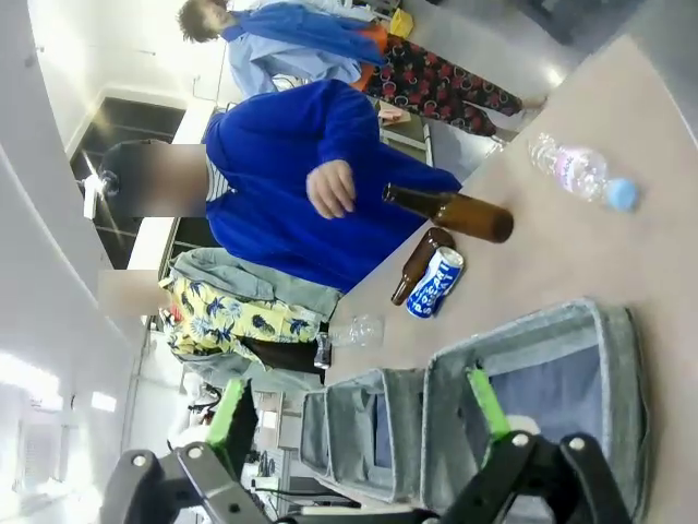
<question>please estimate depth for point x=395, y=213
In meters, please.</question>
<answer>~0.933 meters</answer>
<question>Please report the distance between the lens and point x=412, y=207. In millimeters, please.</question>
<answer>~504 millimeters</answer>
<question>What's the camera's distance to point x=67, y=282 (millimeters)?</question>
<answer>~2860 millimeters</answer>
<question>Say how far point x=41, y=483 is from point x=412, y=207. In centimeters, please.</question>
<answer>~356.0 centimeters</answer>
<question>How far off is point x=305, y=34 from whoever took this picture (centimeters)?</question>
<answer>~126.1 centimeters</answer>
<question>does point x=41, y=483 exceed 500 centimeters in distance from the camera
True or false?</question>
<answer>false</answer>
